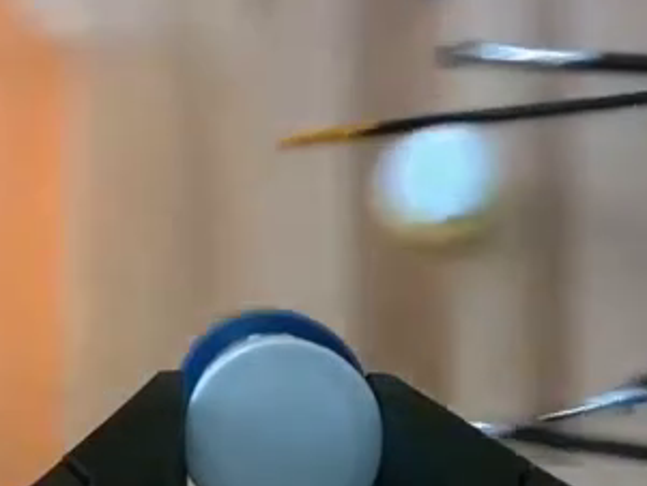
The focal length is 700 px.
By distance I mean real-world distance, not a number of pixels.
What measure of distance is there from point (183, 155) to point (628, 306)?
0.20 meters

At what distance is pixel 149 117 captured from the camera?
1.081ft

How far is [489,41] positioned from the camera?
0.30m

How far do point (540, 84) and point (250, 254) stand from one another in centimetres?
13.6

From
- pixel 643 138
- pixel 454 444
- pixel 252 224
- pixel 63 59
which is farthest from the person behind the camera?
pixel 63 59

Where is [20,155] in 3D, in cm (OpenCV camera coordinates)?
(-15.5, -4.5, 34.2)

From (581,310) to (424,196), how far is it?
116 millimetres

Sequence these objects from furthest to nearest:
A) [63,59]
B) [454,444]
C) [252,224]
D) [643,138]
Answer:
[63,59]
[252,224]
[643,138]
[454,444]

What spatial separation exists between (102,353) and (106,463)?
10.51 inches

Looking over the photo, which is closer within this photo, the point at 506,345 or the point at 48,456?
the point at 506,345

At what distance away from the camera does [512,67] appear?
298 mm

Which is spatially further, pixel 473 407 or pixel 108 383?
pixel 108 383

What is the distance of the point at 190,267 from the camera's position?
12.53 inches

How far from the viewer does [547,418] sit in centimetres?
28.2

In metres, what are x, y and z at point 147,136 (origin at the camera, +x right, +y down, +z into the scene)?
(-0.085, -0.051, 0.329)

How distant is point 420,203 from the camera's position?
20.1cm

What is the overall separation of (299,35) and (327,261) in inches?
3.98

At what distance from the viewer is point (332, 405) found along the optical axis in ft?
0.30

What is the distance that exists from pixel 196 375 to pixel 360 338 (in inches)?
7.87

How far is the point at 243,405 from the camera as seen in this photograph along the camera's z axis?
9.1 cm

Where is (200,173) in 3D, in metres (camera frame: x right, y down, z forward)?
(-0.057, -0.032, 0.322)

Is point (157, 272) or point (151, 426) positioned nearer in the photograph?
point (151, 426)

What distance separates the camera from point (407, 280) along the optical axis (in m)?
0.30
